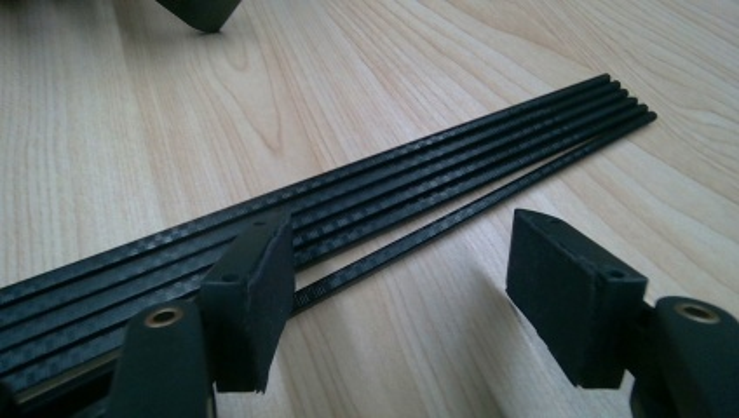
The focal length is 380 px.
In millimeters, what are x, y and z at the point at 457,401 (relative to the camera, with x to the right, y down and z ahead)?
(23, 48, 95)

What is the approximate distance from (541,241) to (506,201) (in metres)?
0.047

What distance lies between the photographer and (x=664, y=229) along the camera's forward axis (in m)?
0.120

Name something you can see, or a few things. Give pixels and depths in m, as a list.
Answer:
- rods (419, 201): 0.122 m

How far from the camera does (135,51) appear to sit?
16.1cm

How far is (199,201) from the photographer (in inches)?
4.85

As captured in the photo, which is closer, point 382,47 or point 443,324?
point 443,324

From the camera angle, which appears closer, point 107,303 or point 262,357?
point 262,357

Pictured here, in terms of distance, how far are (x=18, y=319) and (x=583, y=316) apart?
0.135 metres

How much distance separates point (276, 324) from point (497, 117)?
0.354 ft

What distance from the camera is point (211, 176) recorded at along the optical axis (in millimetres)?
128

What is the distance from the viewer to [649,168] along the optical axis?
0.434ft

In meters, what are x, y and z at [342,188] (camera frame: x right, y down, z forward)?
(-0.008, -0.007, 0.122)

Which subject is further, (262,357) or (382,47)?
(382,47)

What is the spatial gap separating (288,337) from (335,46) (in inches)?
4.85

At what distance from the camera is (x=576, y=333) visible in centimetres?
6.9

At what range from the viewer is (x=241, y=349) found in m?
0.066

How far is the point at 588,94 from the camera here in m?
0.147
